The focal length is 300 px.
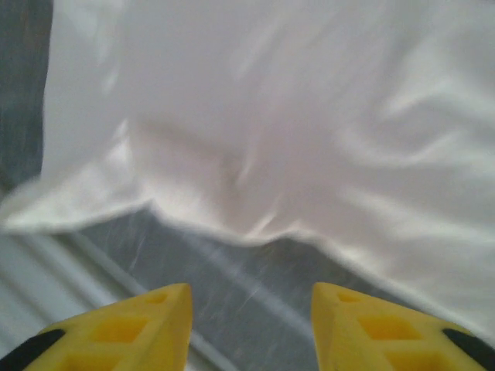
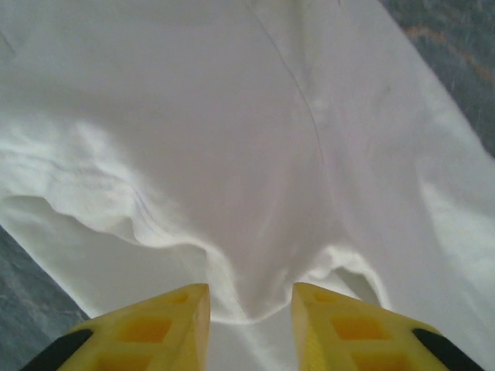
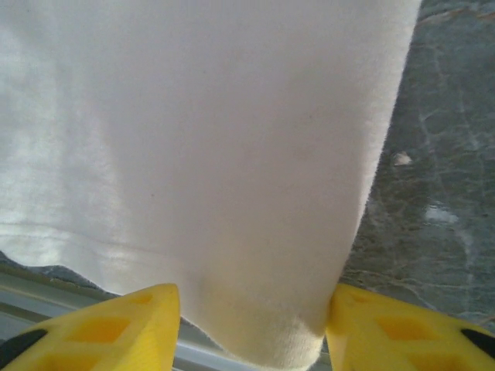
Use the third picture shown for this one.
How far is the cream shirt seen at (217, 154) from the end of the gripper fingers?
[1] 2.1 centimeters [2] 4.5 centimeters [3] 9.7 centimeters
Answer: [2]
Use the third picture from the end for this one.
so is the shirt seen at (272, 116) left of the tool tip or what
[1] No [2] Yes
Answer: [1]
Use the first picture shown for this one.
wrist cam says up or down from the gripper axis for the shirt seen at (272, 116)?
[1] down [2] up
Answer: [2]
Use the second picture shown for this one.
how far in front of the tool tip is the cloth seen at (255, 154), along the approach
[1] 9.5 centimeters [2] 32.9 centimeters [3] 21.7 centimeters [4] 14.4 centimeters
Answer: [1]
